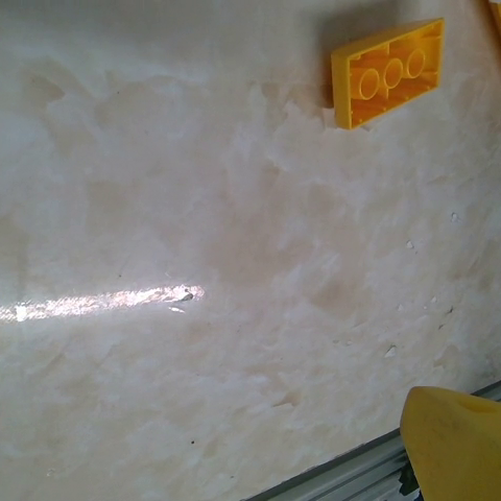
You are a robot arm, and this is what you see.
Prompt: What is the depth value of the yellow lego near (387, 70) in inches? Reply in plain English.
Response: From the lens, the yellow lego near (387, 70) is about 7.4 inches away.

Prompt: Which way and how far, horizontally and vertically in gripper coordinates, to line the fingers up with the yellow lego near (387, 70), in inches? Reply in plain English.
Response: In gripper coordinates, pointing the fingers straight at the yellow lego near (387, 70) calls for a shift of 3.4 inches right and 2.6 inches up.

